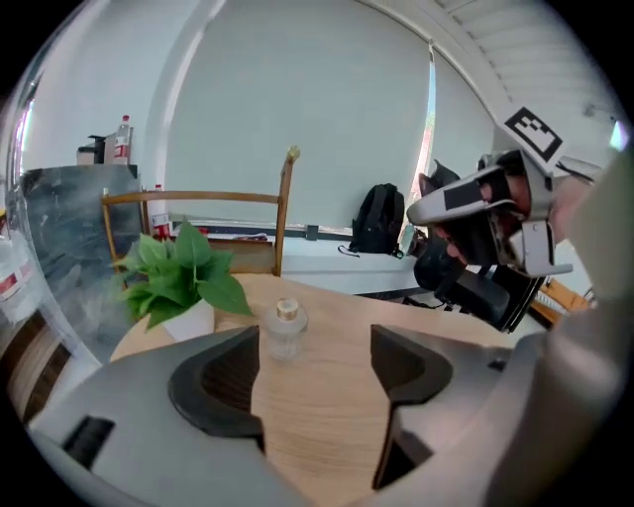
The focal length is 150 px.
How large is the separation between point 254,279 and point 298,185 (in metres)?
0.681

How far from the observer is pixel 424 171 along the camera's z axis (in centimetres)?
105.5

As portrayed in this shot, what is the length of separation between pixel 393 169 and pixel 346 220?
0.556 metres

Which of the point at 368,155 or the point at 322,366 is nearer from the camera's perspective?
the point at 322,366

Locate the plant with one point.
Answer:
[178,283]

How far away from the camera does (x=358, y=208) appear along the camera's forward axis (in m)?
1.039

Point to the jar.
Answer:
(286,328)

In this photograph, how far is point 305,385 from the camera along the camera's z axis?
0.186 meters

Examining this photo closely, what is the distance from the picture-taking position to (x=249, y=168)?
29.62 inches

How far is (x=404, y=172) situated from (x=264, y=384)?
1.430 m

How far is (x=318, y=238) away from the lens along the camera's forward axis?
1.120 meters

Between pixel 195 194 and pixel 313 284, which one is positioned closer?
pixel 195 194

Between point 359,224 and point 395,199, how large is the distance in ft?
1.033

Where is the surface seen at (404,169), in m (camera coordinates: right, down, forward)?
(0.696, -0.676, 1.009)

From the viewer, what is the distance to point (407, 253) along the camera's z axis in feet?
3.677

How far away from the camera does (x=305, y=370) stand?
0.685 ft

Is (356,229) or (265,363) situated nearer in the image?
(265,363)

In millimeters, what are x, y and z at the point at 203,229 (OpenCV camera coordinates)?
(-767, -167, 858)

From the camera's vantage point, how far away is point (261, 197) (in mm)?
391
